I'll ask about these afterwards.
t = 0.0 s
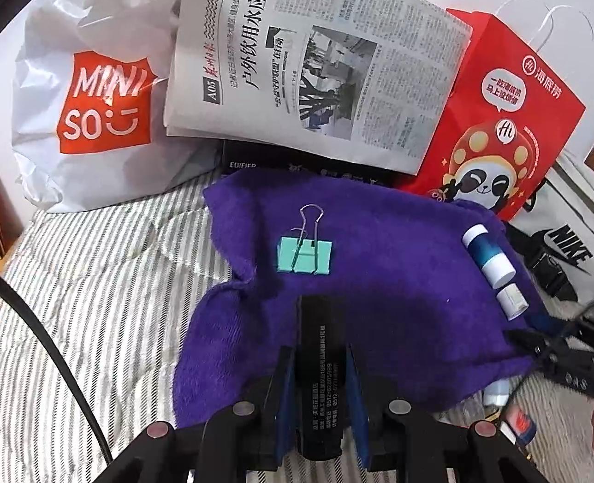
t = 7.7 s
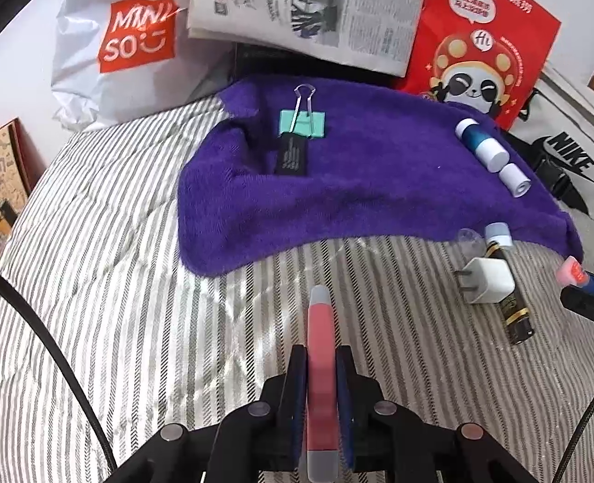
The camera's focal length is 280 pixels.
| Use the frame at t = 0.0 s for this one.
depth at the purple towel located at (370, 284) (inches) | 9 |
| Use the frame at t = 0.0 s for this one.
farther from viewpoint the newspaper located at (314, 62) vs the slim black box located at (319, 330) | newspaper |
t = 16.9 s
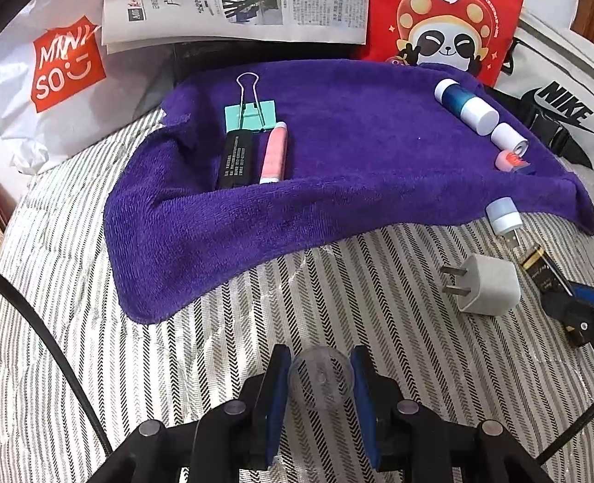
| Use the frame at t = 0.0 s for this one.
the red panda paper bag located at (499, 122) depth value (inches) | 10 |
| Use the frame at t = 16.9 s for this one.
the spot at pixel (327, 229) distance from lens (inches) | 6 |
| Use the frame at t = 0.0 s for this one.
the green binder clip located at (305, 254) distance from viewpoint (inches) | 9 |
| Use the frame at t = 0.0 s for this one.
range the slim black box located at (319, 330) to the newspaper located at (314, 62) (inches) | 9 |
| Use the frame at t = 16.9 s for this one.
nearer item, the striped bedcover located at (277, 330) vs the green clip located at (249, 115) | striped bedcover |
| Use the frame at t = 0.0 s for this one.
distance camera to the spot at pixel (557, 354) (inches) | 6 |
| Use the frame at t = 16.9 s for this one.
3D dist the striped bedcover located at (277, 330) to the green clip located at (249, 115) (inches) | 7 |
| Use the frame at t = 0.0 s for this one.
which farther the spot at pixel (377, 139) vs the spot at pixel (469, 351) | spot at pixel (377, 139) |
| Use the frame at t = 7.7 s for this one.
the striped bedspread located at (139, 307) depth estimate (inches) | 6 |
